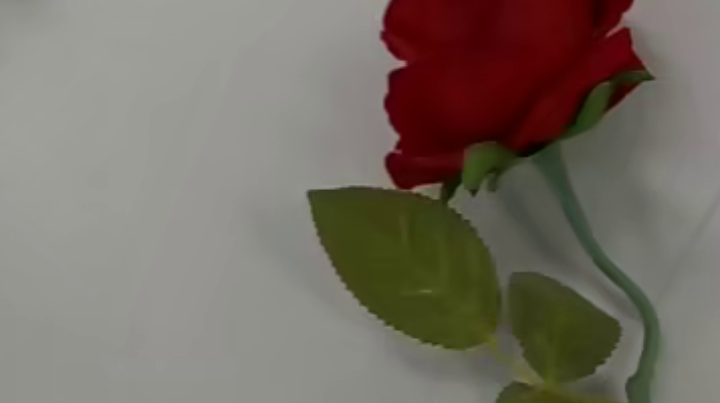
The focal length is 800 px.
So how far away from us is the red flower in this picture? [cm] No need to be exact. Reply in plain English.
21 centimeters, roughly.

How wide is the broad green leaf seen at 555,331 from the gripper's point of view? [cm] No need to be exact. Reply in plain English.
Around 3 centimeters, I'd say.

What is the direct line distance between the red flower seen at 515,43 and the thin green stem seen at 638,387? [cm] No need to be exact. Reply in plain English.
approx 11 centimeters

